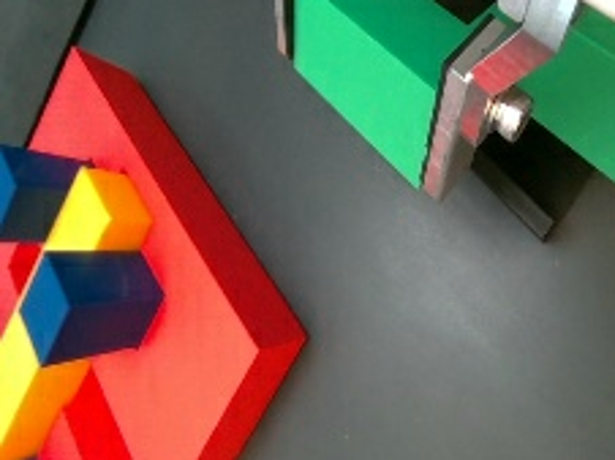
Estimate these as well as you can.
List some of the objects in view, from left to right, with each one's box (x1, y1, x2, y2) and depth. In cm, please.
- blue block: [0, 144, 87, 242], 23.6 cm
- blue block: [19, 253, 163, 365], 20.3 cm
- yellow block: [44, 169, 152, 250], 23.8 cm

